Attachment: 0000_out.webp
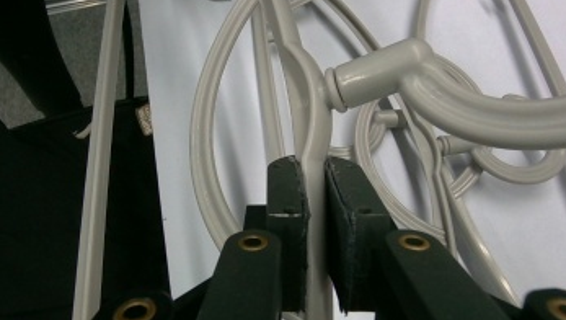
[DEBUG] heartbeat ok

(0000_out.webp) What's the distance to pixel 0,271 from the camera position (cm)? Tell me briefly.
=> Around 22.7 cm.
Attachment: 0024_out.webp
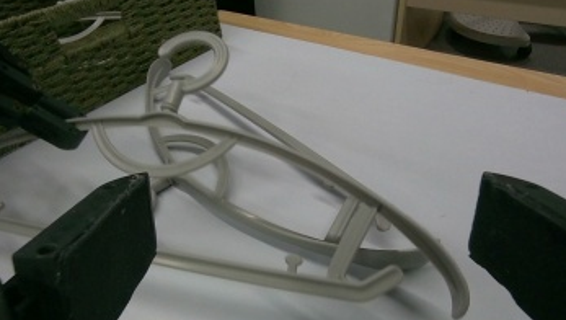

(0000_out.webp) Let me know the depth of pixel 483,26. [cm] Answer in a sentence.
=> It's about 29.5 cm away.
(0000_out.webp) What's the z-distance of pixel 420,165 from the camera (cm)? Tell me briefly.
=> Around 24.3 cm.
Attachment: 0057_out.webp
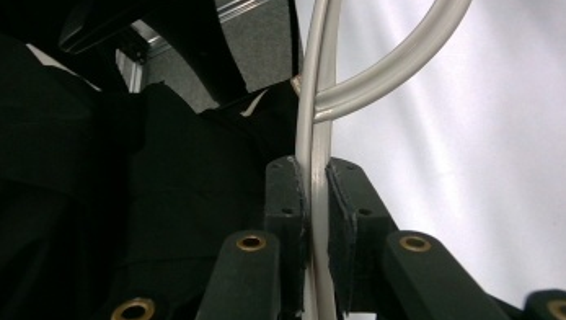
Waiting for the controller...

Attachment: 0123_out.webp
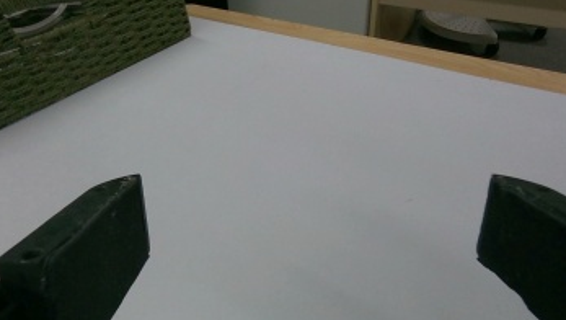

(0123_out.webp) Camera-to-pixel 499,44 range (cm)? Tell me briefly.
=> Depth: 176.2 cm.
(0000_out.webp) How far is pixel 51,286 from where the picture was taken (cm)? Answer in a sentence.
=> Its depth is about 22.9 cm.
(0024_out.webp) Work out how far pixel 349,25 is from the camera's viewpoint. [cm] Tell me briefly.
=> Around 158.3 cm.
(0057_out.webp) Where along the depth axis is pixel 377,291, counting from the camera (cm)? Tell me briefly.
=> Depth: 7.5 cm.
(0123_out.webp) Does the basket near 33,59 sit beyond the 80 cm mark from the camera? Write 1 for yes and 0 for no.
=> 0
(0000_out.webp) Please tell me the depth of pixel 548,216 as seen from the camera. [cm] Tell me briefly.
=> Close to 22.7 cm.
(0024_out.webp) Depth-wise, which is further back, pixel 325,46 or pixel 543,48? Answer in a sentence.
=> Pixel 543,48 is the farther one.
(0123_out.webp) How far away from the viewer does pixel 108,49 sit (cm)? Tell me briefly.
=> Around 45.1 cm.
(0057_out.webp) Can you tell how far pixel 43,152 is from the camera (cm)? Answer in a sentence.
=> I'd estimate 24.7 cm.
